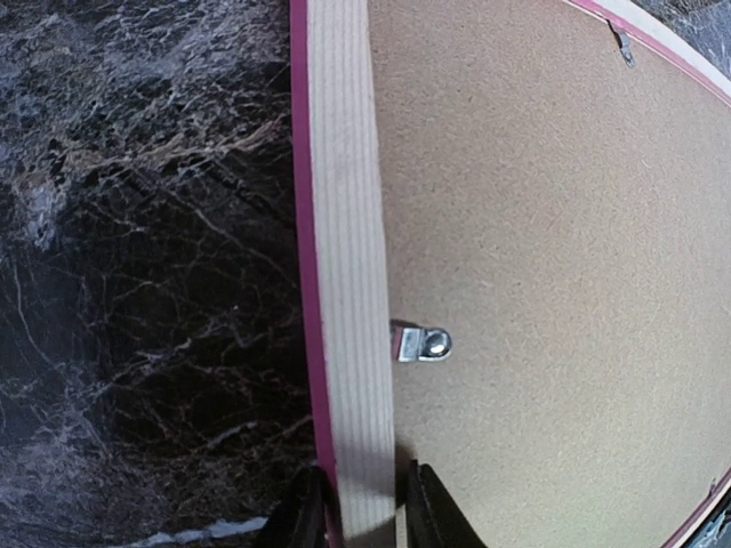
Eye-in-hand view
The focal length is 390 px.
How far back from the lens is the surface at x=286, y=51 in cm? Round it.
9 cm
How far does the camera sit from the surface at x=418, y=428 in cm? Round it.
10 cm
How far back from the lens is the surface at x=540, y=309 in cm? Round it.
11 cm
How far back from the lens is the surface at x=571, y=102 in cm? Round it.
11 cm
